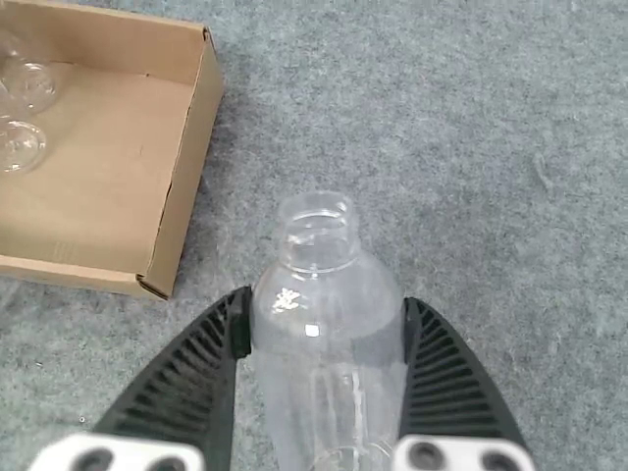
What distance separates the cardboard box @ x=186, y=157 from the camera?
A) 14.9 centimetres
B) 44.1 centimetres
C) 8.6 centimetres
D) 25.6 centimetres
D) 25.6 centimetres
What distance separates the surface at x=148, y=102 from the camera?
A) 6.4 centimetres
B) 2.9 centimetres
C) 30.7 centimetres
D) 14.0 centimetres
C) 30.7 centimetres
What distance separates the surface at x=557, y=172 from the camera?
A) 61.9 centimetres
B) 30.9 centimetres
B) 30.9 centimetres
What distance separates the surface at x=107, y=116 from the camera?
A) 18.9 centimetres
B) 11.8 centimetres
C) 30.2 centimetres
C) 30.2 centimetres
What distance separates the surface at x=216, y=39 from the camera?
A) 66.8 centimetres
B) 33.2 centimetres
B) 33.2 centimetres
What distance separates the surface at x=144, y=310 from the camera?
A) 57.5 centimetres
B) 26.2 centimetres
B) 26.2 centimetres
